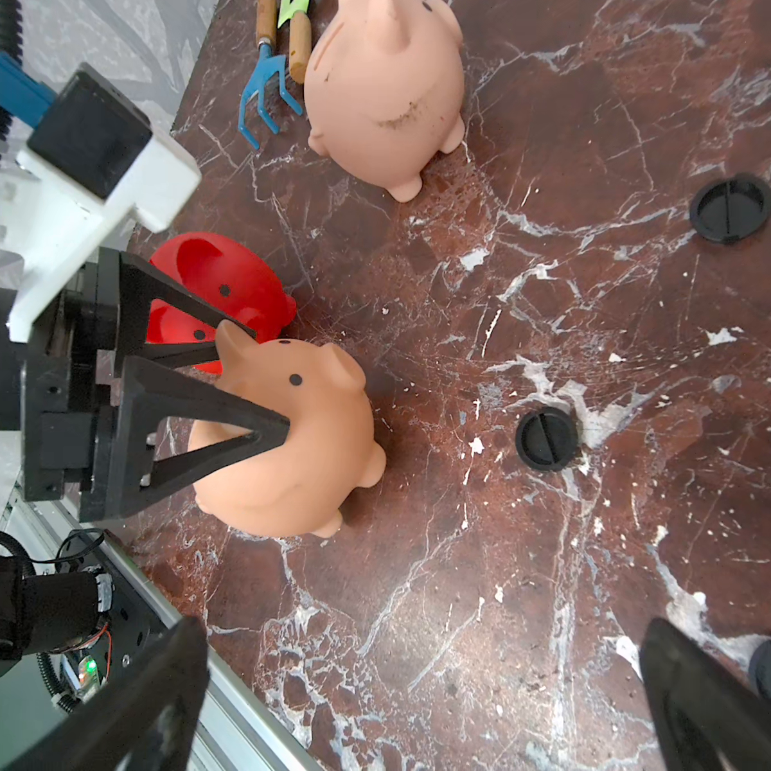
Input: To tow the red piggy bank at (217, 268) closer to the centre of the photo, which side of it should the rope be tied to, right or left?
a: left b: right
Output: b: right
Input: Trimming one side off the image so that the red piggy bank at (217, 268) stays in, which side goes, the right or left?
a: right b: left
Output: a: right
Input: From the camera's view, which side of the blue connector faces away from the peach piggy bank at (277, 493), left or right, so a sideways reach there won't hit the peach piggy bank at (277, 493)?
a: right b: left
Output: b: left
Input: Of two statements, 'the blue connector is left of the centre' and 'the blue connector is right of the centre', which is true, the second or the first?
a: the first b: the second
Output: a: the first
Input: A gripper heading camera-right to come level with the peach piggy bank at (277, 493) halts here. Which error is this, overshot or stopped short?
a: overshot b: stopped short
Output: a: overshot
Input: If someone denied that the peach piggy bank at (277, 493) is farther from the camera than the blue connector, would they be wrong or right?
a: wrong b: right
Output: a: wrong
